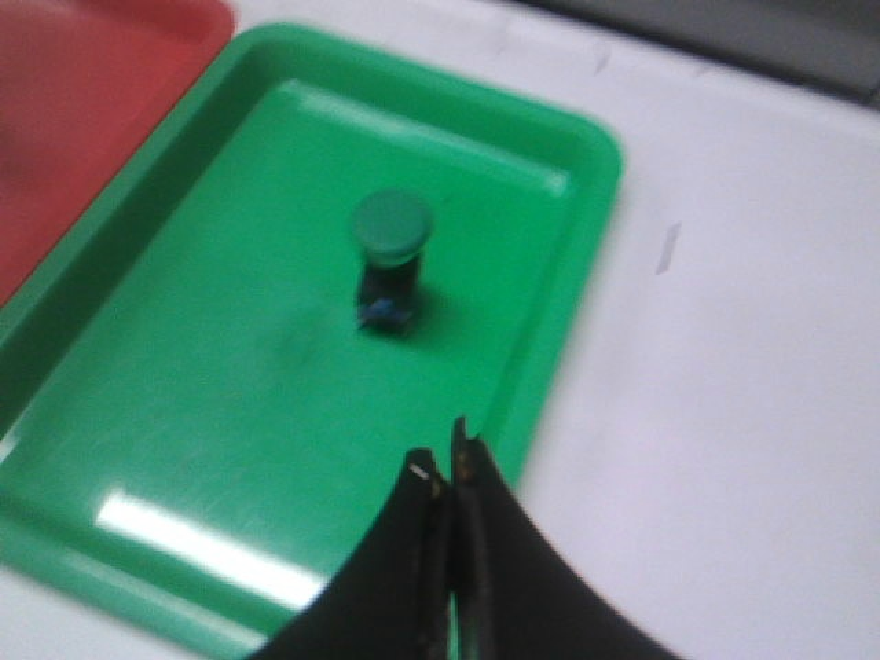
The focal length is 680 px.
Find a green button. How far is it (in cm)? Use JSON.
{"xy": [392, 220], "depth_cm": 31.1}
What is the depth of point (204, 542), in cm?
30.5
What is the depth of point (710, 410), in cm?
35.5
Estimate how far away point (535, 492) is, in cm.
32.7
